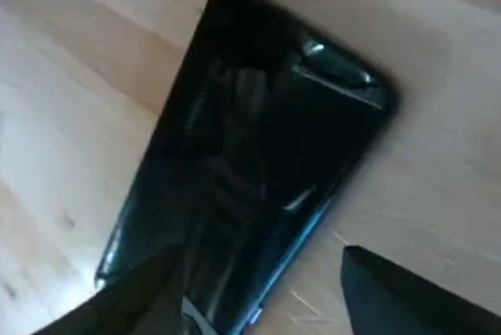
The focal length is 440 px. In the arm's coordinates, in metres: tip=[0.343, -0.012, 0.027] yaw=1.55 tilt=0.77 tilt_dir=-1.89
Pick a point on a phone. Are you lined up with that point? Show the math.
Phone: pixel (278, 111)
Going straight down, the gripper lands at: (353, 233)
Gap right in the image ≈ -0.026 m
Gap up in the image ≈ 0.038 m
Image right, in the arm's axes = (cos(yaw), sin(yaw)) = (cos(1.55), sin(1.55)) = (0.021, 1.000)
Image up, in the arm's axes = (-sin(yaw), cos(yaw)) = (-1.000, 0.021)
Move = gap right × image right + gap up × image up = -0.026 × (0.021, 1.000) + 0.038 × (-1.000, 0.021) = (-0.039, -0.025) m
Goal = tip + move = (0.343, -0.012) + (-0.039, -0.025) = (0.304, -0.037) m
Length of the move = √((-0.039)² + (-0.025)²) = 0.046 m
Lined up (within 0.02 m)? 0.046 ≥ 0.02, so no
